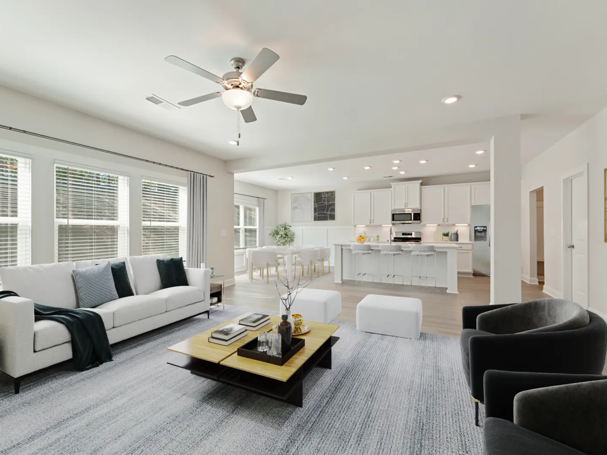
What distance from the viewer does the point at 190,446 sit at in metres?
1.66

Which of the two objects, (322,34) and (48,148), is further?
(48,148)

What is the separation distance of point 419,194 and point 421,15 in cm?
699

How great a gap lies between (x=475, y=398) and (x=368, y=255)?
5243mm

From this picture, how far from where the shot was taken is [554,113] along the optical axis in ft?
13.1

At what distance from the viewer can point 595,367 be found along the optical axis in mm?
1742

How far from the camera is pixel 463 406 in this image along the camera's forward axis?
2.13m

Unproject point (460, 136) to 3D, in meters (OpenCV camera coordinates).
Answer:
(2.23, -1.31, 4.36)

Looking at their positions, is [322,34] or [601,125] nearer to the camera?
[322,34]

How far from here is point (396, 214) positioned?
8944mm

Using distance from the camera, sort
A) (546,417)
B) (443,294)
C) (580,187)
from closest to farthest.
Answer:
(546,417)
(580,187)
(443,294)

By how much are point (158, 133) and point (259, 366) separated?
409 cm

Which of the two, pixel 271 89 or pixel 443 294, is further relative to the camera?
pixel 443 294

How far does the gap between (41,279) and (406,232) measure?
841cm

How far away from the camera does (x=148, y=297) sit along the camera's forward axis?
334 centimetres

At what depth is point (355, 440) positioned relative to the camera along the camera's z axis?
5.76ft

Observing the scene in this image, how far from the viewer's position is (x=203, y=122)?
4.10 m

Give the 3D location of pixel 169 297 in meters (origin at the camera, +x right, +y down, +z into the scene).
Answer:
(-1.62, 0.84, 3.47)

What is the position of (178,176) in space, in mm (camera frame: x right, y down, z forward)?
(-2265, -917, 5225)

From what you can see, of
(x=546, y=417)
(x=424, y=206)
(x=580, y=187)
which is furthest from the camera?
(x=424, y=206)

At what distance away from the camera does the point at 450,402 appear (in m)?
2.18

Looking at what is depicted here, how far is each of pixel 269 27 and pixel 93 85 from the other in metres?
2.15

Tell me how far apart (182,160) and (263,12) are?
147 inches
